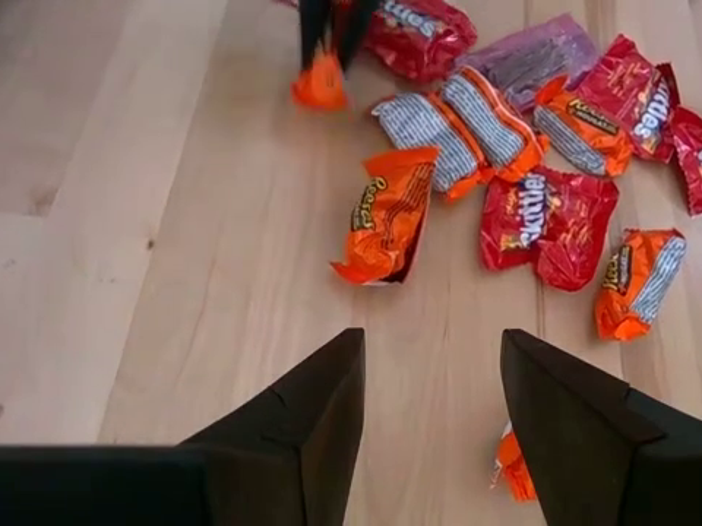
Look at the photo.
Which way, and how far, should the hand shift sideways to be centered on the pinkish-mauve pack located at x=546, y=51 in centimetres? A rough figure will do. Leave out the unit. Positive means right.
9
How much does the wrist need to advance for the fingertips to be even with the pinkish-mauve pack located at x=546, y=51 in centimetres? A rough figure will do. Leave out the unit.
24
In the hand cam, gripper up or down to aim squarely at the pinkish-mauve pack located at x=546, y=51?
up
